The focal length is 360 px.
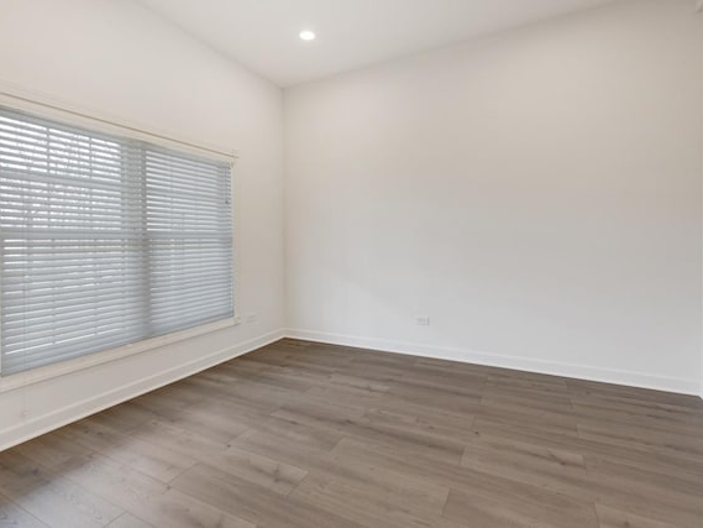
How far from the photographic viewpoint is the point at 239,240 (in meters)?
3.94

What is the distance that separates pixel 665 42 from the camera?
9.77 feet

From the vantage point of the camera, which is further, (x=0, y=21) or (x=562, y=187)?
(x=562, y=187)

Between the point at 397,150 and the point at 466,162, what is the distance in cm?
77

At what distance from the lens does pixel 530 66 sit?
3.40m

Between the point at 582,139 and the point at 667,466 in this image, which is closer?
the point at 667,466

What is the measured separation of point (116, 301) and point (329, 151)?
9.19 ft

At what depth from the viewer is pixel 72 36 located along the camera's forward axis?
8.03 ft

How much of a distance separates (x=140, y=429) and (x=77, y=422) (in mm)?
501

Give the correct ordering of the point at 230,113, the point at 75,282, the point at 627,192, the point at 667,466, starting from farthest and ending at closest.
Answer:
the point at 230,113
the point at 627,192
the point at 75,282
the point at 667,466

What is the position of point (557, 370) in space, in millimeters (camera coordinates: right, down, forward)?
(1897, 979, 3364)

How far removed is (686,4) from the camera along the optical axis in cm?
292

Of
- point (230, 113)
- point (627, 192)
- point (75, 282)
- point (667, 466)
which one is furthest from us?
point (230, 113)

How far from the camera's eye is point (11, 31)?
215cm

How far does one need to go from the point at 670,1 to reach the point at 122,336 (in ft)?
16.9

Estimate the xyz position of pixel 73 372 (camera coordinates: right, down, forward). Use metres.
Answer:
(-1.98, 0.77, 2.47)

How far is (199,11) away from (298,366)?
3.36 m

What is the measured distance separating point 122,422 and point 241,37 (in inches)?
138

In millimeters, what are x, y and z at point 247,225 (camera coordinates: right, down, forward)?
(-1199, -442, 4070)

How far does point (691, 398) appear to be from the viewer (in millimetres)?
2888

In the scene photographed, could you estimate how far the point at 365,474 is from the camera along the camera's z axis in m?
1.93

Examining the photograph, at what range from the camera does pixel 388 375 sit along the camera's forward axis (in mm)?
3409
